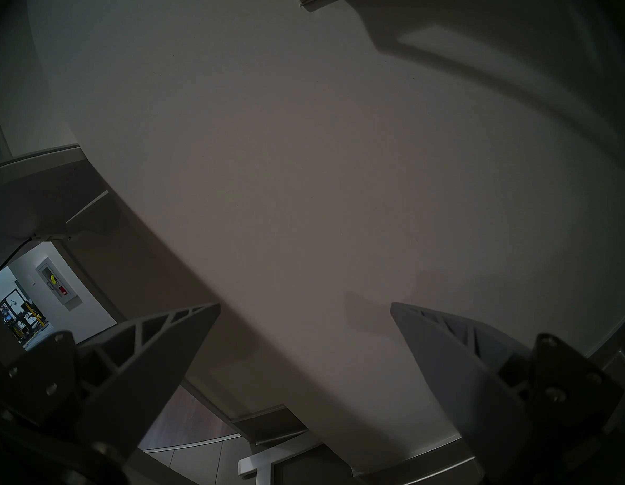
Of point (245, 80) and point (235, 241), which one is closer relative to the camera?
point (245, 80)

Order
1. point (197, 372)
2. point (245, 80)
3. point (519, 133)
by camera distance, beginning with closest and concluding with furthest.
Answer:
point (245, 80) < point (519, 133) < point (197, 372)

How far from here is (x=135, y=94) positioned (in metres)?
0.226

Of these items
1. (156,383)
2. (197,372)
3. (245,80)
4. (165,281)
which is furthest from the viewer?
(197,372)

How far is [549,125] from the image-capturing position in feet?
0.852

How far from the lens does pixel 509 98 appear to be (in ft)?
0.813

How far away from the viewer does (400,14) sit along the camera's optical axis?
213mm

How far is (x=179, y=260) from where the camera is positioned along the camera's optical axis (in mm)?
303

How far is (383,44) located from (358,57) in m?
0.029

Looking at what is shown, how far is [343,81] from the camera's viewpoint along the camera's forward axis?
238mm

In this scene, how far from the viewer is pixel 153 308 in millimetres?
648

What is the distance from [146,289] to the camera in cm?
62.3

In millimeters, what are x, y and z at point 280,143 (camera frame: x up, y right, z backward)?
(102, -32, -258)

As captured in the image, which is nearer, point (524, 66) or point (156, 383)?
point (156, 383)

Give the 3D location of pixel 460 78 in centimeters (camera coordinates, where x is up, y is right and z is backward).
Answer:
(17.1, 15.6, -23.9)

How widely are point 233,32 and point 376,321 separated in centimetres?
38.1

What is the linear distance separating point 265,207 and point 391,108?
0.168 meters

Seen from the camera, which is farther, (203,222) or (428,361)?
(203,222)

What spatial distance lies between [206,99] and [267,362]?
0.359m

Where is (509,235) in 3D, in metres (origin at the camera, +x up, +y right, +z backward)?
(0.008, 0.264, -0.317)

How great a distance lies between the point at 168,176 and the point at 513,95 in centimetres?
39.9

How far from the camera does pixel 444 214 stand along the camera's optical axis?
0.300 meters

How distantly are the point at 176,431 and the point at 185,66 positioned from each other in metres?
1.551
